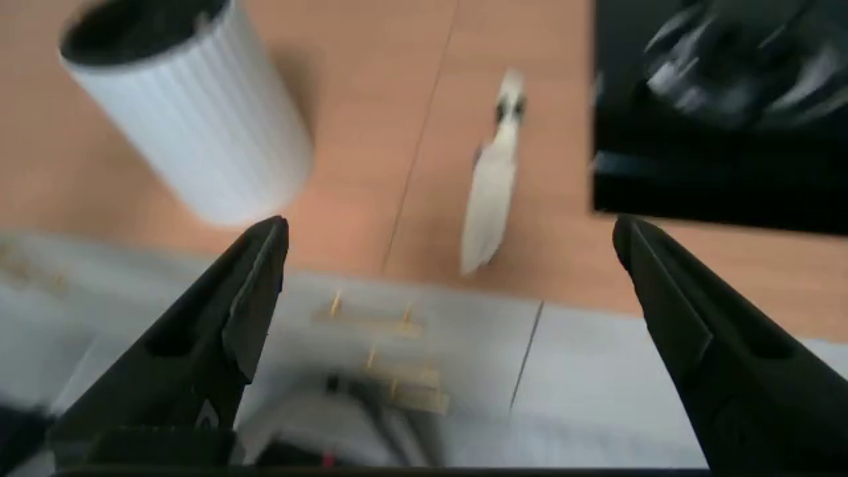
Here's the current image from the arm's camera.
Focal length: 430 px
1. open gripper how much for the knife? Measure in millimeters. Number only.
42
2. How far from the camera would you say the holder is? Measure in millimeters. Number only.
361
